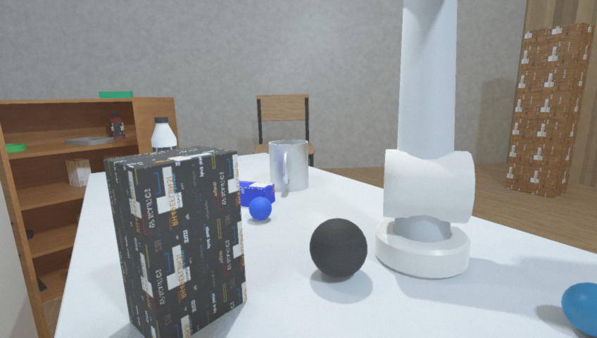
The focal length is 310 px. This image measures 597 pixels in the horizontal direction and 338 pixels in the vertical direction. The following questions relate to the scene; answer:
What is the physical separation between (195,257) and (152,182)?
0.078m

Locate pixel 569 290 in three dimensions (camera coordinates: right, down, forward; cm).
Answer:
(23.6, 10.6, 27.0)

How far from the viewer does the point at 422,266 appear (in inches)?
13.61

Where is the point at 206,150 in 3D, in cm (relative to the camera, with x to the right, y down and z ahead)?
(-8.6, -1.8, 29.2)

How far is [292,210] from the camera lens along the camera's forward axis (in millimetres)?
575

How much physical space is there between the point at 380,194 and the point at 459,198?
0.326 meters

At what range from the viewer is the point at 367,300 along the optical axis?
0.316 meters

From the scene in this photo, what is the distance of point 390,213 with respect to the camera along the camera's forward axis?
36.8 centimetres

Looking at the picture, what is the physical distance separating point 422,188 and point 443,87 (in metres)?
0.122

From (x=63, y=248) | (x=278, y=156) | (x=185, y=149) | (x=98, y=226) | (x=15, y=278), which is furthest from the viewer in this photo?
(x=63, y=248)

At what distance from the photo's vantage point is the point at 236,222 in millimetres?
297

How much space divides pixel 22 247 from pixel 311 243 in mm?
1041

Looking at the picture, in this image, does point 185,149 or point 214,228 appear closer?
point 214,228

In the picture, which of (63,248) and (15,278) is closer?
(15,278)

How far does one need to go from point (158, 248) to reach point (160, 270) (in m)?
0.019

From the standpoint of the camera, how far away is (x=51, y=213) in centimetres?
152.7

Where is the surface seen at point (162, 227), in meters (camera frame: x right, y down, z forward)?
(-0.105, 0.045, 0.241)

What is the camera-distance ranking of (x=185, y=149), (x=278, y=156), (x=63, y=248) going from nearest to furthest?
(x=185, y=149)
(x=278, y=156)
(x=63, y=248)

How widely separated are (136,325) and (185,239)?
104 mm

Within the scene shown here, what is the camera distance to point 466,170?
33.4 cm

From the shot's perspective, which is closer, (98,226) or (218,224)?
(218,224)

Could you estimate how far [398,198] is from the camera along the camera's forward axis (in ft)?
1.152

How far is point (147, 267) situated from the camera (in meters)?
0.238
